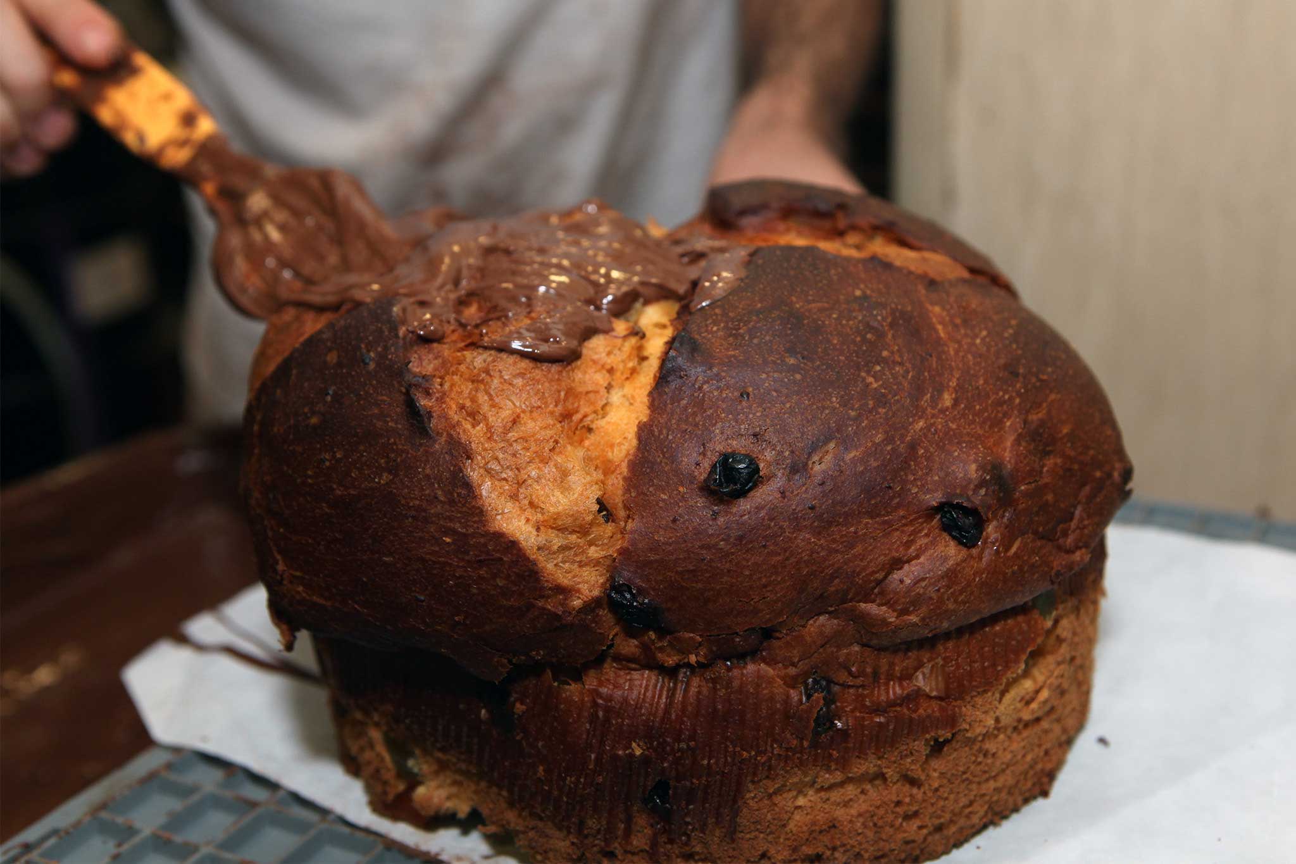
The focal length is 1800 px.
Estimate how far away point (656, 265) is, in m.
0.483
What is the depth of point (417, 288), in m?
0.475
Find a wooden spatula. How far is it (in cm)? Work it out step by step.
Pixel: (245, 194)
Edges: (50, 52), (372, 293)
Size in the image = sqrt((372 - 50)**2 + (293 - 52)**2) = 402 px
Physical size ~ 12.0 cm
Distance = focal length * physical size / size in the image = 1800 * 12.0 / 402 = 53.7 cm
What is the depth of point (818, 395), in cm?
44.1
